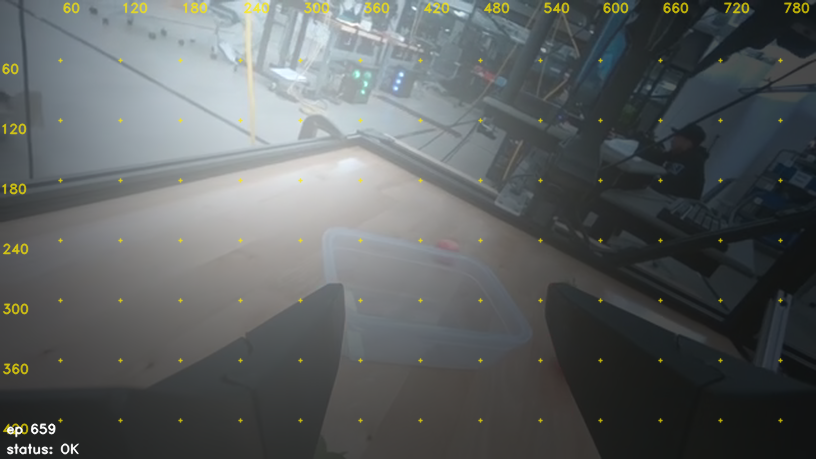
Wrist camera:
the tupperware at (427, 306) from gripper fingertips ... 0.31 meters.
